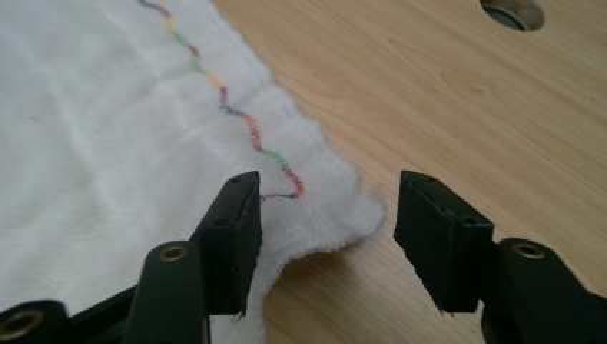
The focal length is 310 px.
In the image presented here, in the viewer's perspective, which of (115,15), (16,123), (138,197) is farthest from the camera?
(115,15)

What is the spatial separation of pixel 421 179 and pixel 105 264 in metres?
0.119

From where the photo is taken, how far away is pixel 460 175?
158mm

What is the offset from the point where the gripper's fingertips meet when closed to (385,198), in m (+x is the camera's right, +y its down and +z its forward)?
(0.029, 0.006, 0.031)

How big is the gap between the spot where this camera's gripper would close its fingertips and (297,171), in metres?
0.021

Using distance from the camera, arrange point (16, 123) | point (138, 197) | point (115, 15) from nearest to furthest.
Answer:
point (138, 197), point (16, 123), point (115, 15)

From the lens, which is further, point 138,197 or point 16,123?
point 16,123

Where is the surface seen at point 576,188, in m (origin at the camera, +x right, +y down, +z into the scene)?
(0.144, 0.009, 0.163)

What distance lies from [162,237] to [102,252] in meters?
0.038

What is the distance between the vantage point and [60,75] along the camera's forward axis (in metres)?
0.155

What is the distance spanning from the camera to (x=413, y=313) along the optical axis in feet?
0.412

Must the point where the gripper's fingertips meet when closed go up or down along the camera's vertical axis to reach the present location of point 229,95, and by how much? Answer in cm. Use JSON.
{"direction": "up", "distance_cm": 4.4}

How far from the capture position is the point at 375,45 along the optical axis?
0.635ft

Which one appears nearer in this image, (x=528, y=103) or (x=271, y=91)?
(x=271, y=91)

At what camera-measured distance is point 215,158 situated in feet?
0.395

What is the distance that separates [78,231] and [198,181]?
5.6 centimetres

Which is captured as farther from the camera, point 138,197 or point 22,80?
point 22,80

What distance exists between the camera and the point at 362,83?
0.583 feet

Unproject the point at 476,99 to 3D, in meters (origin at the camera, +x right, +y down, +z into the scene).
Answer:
(0.102, -0.043, 0.183)

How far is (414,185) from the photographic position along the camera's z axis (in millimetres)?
86

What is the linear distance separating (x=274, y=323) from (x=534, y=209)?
13.7cm

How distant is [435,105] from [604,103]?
0.115 metres

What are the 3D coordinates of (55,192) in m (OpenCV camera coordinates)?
(-0.103, 0.009, 0.129)

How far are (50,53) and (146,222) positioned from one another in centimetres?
12.4

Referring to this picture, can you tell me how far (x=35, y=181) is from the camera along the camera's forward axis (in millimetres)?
130

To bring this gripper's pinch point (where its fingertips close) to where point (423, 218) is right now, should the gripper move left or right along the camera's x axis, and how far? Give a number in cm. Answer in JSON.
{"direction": "right", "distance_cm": 2.2}

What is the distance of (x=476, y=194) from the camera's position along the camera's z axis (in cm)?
15.4
